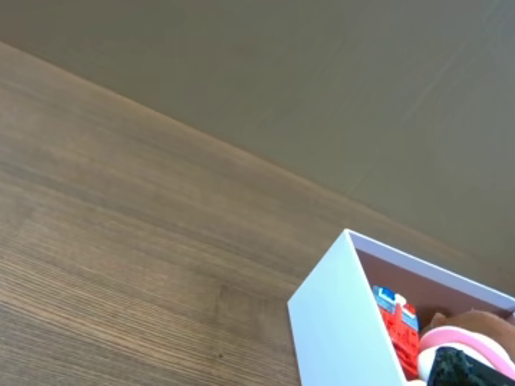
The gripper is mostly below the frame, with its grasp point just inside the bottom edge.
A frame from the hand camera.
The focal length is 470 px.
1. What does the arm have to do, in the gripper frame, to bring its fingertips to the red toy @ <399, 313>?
right by 14.2 centimetres, down by 15.1 centimetres and forward by 20.3 centimetres
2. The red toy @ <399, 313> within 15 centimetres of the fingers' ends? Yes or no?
no
